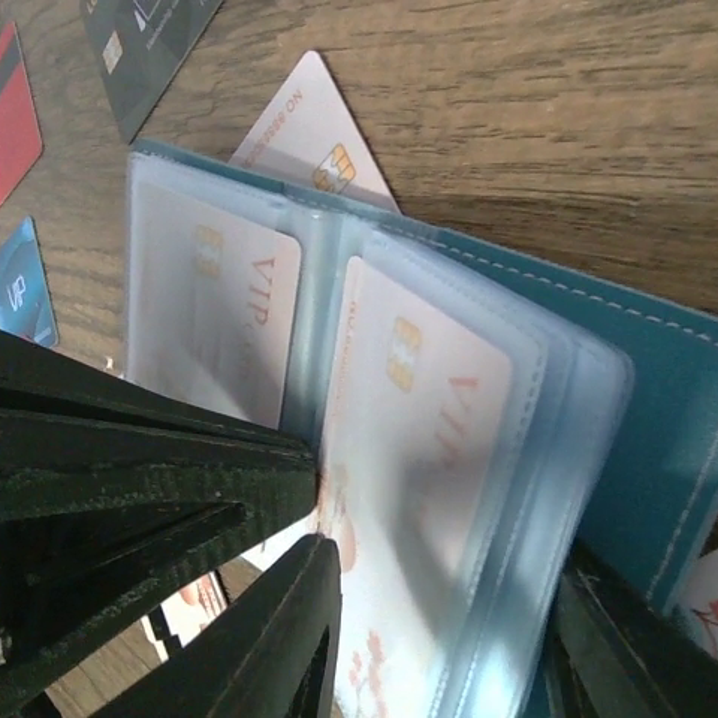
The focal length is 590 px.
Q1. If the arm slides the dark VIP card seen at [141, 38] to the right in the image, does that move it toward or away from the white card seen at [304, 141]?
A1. toward

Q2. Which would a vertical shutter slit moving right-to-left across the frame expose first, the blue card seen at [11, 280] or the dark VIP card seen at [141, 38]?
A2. the dark VIP card

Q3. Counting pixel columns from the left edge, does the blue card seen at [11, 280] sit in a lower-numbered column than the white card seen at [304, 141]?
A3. yes

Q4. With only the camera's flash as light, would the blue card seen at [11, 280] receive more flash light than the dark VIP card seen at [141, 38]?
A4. no

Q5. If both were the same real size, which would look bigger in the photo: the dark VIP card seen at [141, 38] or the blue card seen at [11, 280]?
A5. the dark VIP card

